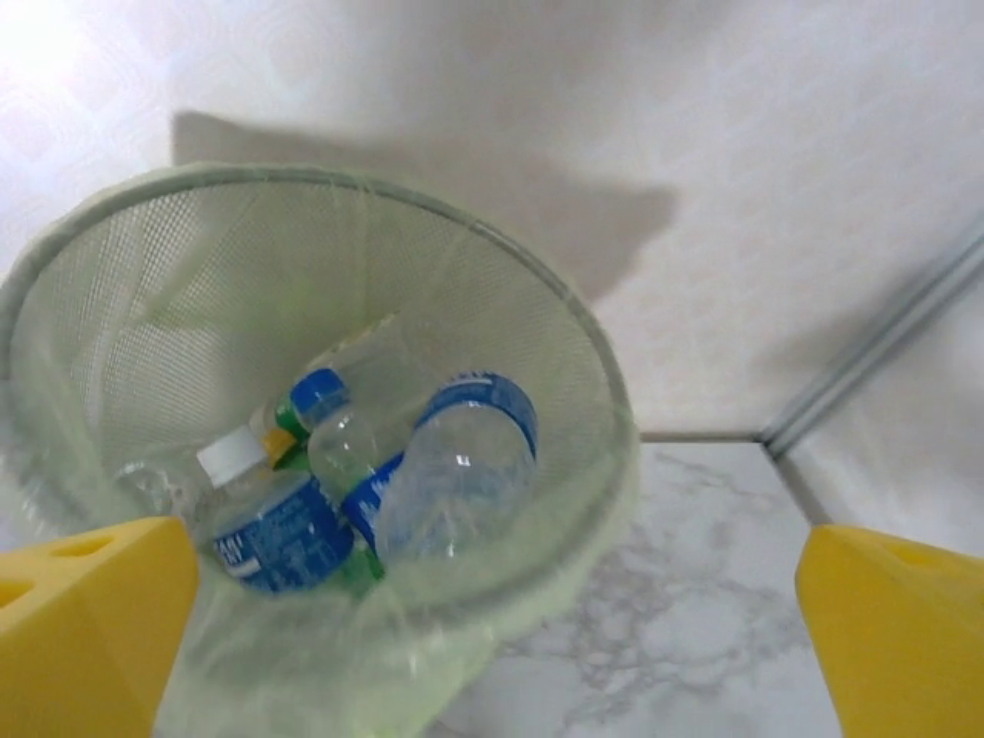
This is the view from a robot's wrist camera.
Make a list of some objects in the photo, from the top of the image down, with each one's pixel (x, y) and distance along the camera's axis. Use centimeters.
1. light green trash bag: [168, 306], 33.2 cm
2. clear plastic bottle: [377, 368], 36.7 cm
3. clear plastic bottle: [354, 449], 33.5 cm
4. clear plastic bottle: [274, 532], 30.4 cm

